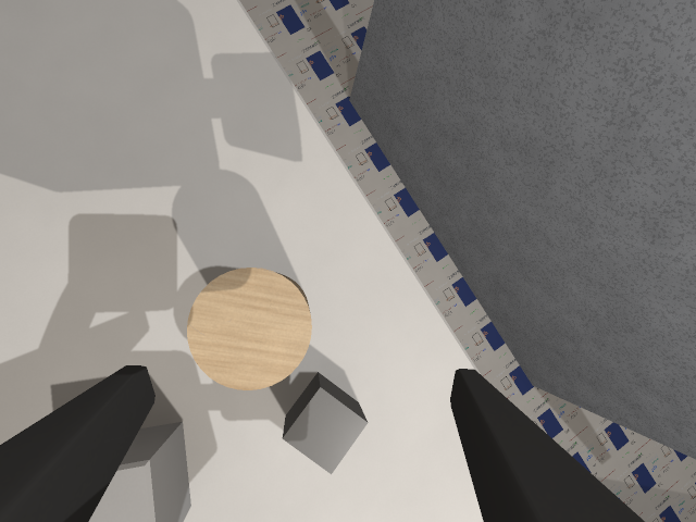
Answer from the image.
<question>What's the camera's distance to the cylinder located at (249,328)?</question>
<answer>4.8 inches</answer>
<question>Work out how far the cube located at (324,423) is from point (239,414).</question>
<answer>2.0 inches</answer>
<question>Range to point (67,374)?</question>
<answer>6.9 inches</answer>
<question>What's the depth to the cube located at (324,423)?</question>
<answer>6.4 inches</answer>
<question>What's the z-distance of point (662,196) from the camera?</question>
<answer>15.9 inches</answer>
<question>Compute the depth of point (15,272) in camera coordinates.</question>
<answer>6.9 inches</answer>
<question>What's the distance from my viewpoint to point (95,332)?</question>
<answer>7.0 inches</answer>
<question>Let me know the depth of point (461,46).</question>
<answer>21.2 inches</answer>
